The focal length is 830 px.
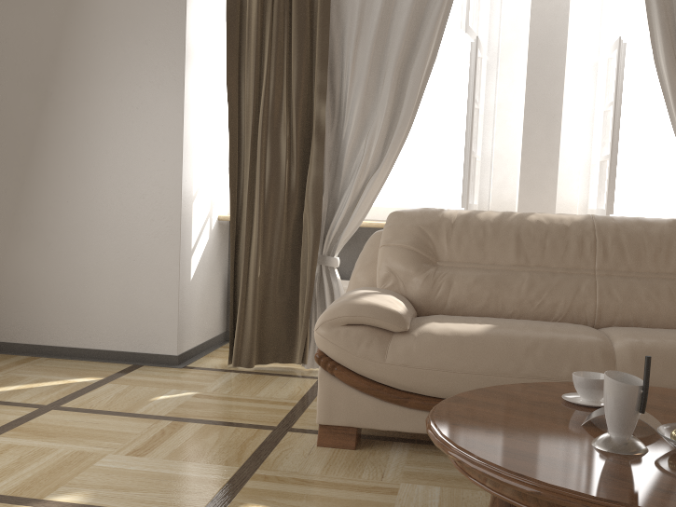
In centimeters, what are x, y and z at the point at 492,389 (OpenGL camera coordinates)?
(44, -39, -235)

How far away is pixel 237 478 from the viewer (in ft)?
8.67

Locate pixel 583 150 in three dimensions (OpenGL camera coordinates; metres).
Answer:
(1.45, 0.61, -4.96)

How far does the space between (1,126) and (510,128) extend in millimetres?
2869

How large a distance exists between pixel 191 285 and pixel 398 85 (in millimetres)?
1547

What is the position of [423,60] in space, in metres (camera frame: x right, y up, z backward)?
(0.43, 0.98, -4.24)

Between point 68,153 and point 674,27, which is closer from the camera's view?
point 674,27

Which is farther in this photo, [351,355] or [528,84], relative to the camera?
[528,84]

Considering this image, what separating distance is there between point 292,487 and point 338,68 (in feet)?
8.04

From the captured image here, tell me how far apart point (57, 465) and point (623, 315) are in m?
2.21

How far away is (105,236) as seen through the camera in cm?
438

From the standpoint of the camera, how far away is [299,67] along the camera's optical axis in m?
4.28

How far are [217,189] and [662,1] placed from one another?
8.41ft

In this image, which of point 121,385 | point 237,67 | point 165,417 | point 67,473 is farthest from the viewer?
point 237,67

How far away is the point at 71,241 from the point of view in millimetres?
4416

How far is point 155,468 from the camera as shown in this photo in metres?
2.70

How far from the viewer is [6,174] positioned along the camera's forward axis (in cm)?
445

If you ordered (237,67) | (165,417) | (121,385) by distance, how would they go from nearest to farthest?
(165,417) → (121,385) → (237,67)

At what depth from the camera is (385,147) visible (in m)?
4.36

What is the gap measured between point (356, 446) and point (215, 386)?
110cm

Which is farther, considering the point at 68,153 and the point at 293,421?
the point at 68,153

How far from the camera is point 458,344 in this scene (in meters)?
2.93

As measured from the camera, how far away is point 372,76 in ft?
14.1
